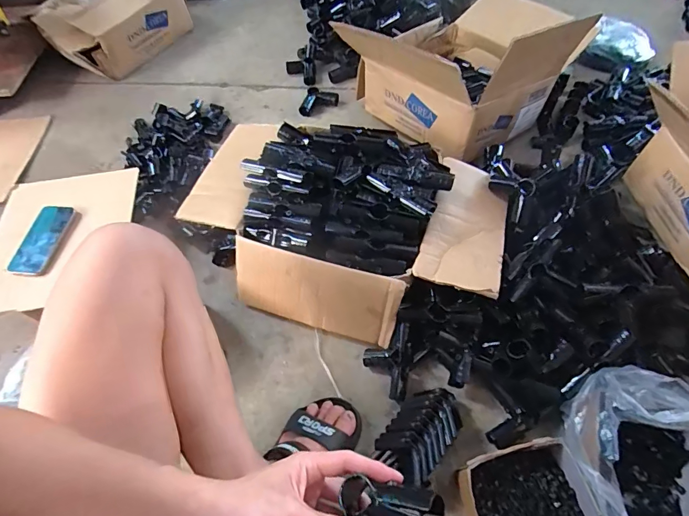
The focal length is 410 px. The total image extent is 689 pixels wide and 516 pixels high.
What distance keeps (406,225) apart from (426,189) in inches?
3.23

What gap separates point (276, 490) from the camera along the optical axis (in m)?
0.333

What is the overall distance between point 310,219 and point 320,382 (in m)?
0.278

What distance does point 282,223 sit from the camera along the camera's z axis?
70.8 cm

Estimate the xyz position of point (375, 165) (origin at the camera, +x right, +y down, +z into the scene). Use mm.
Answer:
(57, -167, 746)

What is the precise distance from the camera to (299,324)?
75.5cm

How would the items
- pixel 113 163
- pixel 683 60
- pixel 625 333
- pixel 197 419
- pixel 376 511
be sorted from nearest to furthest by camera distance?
1. pixel 376 511
2. pixel 197 419
3. pixel 625 333
4. pixel 683 60
5. pixel 113 163

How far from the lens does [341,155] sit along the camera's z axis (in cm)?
75.0

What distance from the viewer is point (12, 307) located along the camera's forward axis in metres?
0.703

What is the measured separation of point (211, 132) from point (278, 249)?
0.497 meters

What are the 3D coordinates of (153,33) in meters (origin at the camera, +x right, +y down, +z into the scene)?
(-0.555, -0.653, 1.198)

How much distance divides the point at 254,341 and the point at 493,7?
0.969 meters

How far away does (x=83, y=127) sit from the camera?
1.135m

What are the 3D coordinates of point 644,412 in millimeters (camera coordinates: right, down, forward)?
(396, 205, 545)

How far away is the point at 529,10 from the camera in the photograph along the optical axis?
1002 millimetres

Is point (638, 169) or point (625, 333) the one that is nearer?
point (625, 333)

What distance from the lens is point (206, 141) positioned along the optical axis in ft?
3.308

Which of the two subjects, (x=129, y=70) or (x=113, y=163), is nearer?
(x=113, y=163)

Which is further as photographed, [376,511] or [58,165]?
[58,165]

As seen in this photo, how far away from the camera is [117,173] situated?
33.41 inches

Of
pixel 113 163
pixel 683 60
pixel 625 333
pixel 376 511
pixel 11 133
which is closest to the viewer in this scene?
pixel 376 511

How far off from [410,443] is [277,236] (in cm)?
38.8

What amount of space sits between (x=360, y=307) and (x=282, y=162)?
288 mm
